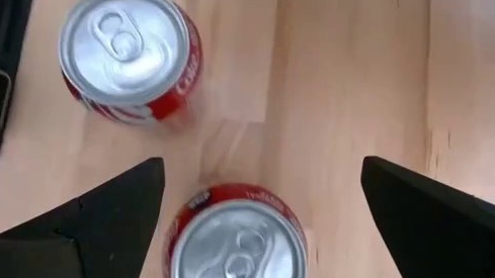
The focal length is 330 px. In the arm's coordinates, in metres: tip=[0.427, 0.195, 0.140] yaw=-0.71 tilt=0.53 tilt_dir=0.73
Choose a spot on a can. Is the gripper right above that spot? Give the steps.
Can: pixel (130, 42)
Where the gripper would land: (236, 167)
Gap right in the picture: about -0.054 m
Gap up in the picture: about 0.052 m
Picture right, in the arm's axes = (cos(yaw), sin(yaw)) = (cos(-0.71), sin(-0.71)) = (0.758, -0.652)
Picture up, in the arm's axes = (-sin(yaw), cos(yaw)) = (0.652, 0.758)
Move = gap right * picture right + gap up * picture up = -0.054 * (0.758, -0.652) + 0.052 * (0.652, 0.758) = (-0.007, 0.075) m
Goal = tip + move = (0.427, 0.195) + (-0.007, 0.075) = (0.420, 0.270) m
Distance to move = sqrt((-0.007)^2 + 0.075^2) = 0.075 m
Lined up (within 0.02 m)? 0.075 >= 0.02, so no
